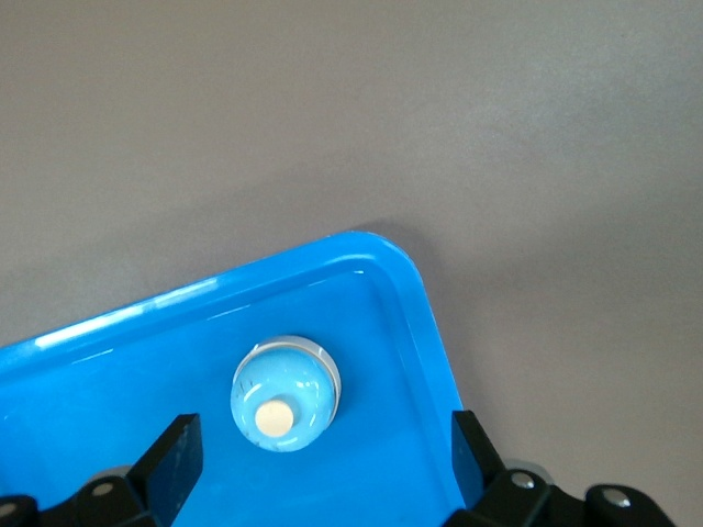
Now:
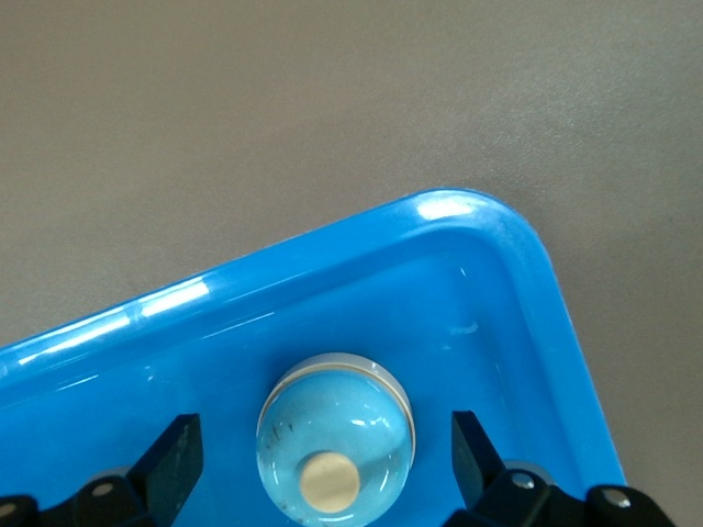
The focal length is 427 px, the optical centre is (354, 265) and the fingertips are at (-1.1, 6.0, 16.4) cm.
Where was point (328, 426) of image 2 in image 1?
[277, 385]
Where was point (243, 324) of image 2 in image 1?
[228, 312]
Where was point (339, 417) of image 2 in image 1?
[285, 379]
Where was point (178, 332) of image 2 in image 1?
[180, 318]
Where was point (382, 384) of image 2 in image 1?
[317, 359]
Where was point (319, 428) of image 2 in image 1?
[271, 386]
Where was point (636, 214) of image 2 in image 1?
[498, 246]
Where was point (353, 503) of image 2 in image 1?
[289, 432]
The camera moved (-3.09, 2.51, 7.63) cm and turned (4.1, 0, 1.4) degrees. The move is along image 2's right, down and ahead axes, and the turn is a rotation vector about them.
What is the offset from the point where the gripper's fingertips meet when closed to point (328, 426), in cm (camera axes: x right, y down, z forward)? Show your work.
Match in image 1: (277, 385)
Lens distortion: small
Without the rotation = (277, 385) rotated by (-4.1, 0, -1.4) degrees = (279, 421)
Shift in x = 279 - 328 = -49 px
Pixels from centre = 279 - 354 = -75 px
Depth = (focal length · move right - pixels from centre · move ahead) / shift = (427 · (-3.09) - (-75) · 7.63) / (-49) = (-1319.43 - (-572.25)) / (-49) = -747.18 / (-49) = 15.2 cm
Right of the camera = (x - centre x) · depth / focal length = (328 - 354) · 15.2 / 427 = -0.9 cm
Down from the camera = (y - centre y) · depth / focal length = (426 - 265) · 15.2 / 427 = 5.7 cm
From the fingertips = (right, down, depth) - fingertips = (-0.9, 5.7, 15.2) - (-1.1, 6.0, 16.4) = (0.2, -0.3, -1.2) cm
Between the fingers? yes
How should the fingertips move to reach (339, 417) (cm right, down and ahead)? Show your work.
Match in image 1: (285, 379)
Lens distortion: small
Without the rotation = (285, 379) rotated by (-4.1, 0, -1.4) degrees = (287, 414)
Shift in x = 287 - 339 = -52 px
Pixels from centre = 287 - 354 = -67 px
Depth = (focal length · move right - pixels from centre · move ahead) / shift = (427 · (-3.09) - (-67) · 7.63) / (-52) = (-1319.43 - (-511.21)) / (-52) = -808.22 / (-52) = 15.5 cm
Right of the camera = (x - centre x) · depth / focal length = (339 - 354) · 15.5 / 427 = -0.5 cm
Down from the camera = (y - centre y) · depth / focal length = (417 - 265) · 15.5 / 427 = 5.5 cm
From the fingertips = (right, down, depth) - fingertips = (-0.5, 5.5, 15.5) - (-1.1, 6.0, 16.4) = (0.6, -0.5, -0.9) cm
Between the fingers? yes
